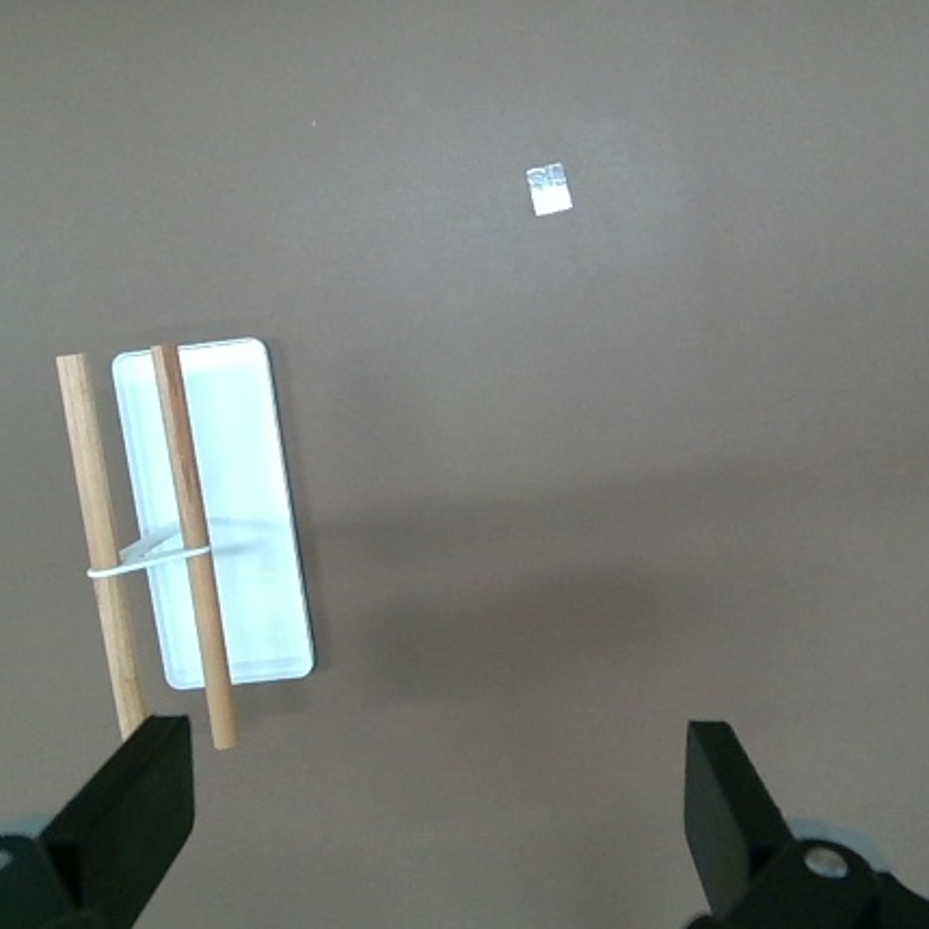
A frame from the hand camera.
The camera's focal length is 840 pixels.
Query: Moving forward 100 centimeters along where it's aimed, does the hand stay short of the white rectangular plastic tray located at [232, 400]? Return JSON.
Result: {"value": false}
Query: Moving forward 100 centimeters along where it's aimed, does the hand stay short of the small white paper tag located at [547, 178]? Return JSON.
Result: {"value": false}
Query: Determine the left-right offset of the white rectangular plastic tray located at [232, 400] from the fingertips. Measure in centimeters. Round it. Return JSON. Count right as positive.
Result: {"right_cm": -17}
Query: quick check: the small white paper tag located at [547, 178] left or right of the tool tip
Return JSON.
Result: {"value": "right"}
